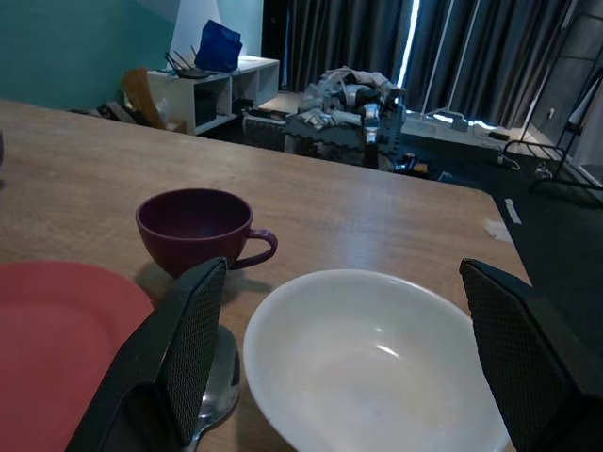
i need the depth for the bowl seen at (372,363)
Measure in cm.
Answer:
26.1 centimeters.
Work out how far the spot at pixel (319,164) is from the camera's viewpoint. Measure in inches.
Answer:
25.5 inches.
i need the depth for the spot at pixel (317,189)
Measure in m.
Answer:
0.547 meters.
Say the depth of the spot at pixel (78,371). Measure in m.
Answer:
0.239 meters.
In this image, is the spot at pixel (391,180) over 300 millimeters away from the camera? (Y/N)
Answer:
Y.
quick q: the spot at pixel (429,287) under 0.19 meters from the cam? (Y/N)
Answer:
N.
